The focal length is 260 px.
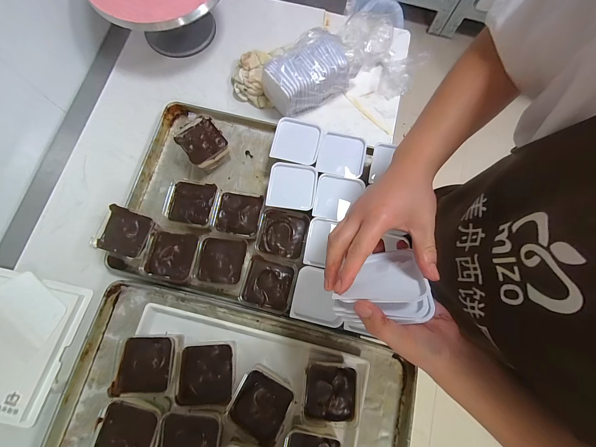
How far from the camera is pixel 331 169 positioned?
53.9 cm

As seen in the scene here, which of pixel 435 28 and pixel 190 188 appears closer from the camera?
pixel 190 188

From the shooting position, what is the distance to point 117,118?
0.613m

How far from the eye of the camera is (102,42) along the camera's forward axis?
663 mm

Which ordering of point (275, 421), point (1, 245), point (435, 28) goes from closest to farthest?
1. point (275, 421)
2. point (1, 245)
3. point (435, 28)

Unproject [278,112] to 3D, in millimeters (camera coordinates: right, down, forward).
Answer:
(-48, -271, 645)

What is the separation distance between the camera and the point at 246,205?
53.4 cm

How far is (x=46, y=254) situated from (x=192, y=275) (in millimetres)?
328

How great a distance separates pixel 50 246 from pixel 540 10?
2.731ft

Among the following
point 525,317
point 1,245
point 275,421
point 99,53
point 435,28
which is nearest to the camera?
point 525,317

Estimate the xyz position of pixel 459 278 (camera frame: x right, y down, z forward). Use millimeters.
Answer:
(198, 68, 323)

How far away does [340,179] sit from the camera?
53.4 centimetres

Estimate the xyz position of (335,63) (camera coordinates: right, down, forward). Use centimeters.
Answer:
(8.3, -35.0, 57.4)

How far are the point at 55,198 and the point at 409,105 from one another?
1.726m

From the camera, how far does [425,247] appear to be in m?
0.271

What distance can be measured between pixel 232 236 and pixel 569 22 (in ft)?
1.612

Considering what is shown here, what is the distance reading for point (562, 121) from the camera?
234mm

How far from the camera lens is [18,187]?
23.61 inches

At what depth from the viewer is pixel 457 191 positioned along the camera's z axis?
0.402 metres

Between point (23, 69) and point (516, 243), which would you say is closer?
point (516, 243)

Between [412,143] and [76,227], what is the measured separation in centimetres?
67.4

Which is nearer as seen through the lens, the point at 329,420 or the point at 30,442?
the point at 329,420

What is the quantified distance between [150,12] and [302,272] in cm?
61.8
